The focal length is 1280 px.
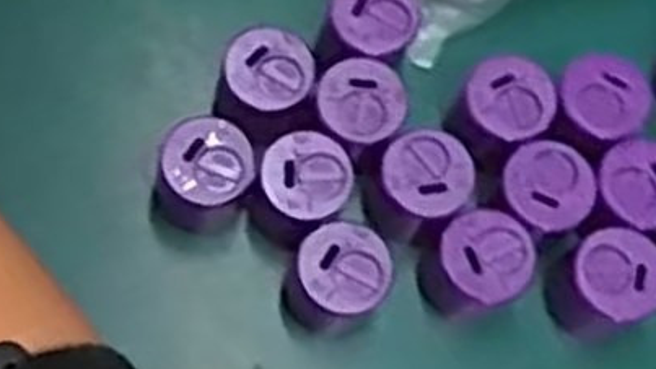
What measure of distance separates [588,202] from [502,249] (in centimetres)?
3.2

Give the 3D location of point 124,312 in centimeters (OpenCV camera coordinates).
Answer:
(-6.4, 4.1, 40.3)

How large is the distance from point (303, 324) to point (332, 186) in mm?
48

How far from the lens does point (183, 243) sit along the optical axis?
1.349 feet

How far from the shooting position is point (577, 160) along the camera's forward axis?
0.400 meters

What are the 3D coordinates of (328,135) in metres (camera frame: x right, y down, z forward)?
(0.000, -0.015, 0.394)

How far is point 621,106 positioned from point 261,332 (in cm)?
13.2

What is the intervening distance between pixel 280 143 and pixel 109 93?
0.072 metres

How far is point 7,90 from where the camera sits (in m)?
0.420

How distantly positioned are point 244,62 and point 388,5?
51 mm

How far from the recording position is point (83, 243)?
0.410 m

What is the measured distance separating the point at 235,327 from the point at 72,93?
96 mm

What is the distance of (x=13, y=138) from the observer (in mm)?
417

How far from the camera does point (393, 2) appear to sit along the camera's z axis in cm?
41.0

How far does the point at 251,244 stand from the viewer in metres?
0.413

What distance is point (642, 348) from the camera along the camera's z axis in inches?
16.80

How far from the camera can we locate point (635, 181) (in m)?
0.402

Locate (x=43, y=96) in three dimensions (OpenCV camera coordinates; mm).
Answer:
(-95, -29, 421)
